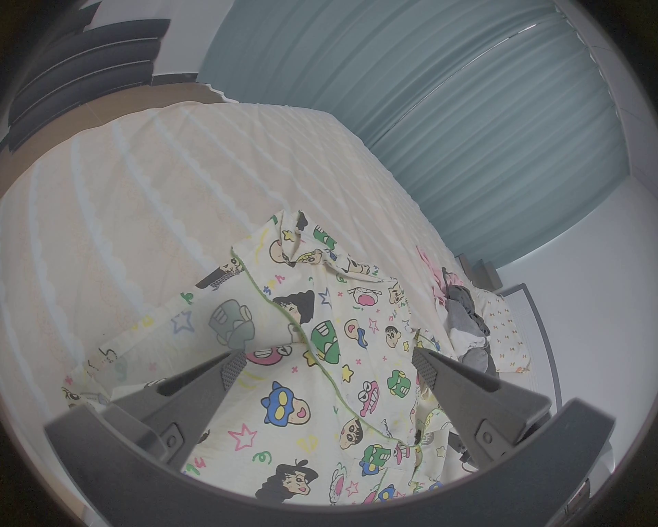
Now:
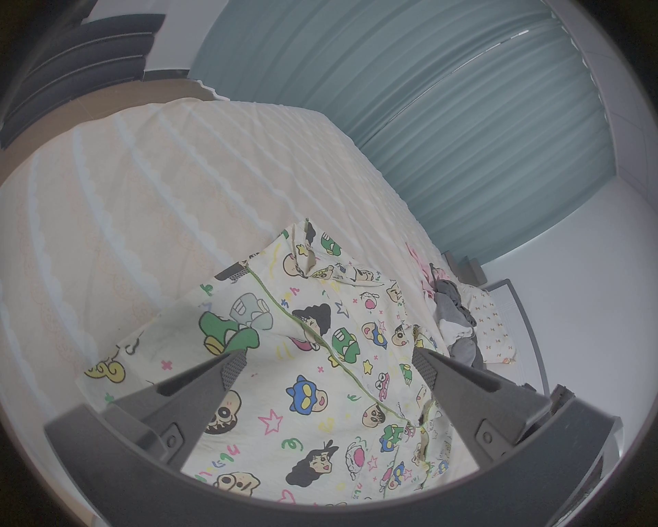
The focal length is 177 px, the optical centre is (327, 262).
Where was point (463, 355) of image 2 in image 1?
[474, 367]
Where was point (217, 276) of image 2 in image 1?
[198, 284]
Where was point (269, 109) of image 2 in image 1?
[272, 111]
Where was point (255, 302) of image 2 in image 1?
[237, 309]
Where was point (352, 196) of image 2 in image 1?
[357, 197]
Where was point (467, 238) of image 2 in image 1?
[482, 240]
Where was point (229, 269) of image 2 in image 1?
[211, 275]
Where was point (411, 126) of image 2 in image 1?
[421, 124]
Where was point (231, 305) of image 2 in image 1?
[211, 313]
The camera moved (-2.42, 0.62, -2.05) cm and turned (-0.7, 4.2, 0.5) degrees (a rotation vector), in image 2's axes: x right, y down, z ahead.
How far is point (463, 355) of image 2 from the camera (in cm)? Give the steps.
Same point in image 1: (474, 367)
Lens distortion: too large to triangulate
Estimated depth ~ 47.1 cm
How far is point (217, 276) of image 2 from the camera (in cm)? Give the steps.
Same point in image 1: (198, 284)
Lens distortion: too large to triangulate
Estimated depth ~ 16.0 cm
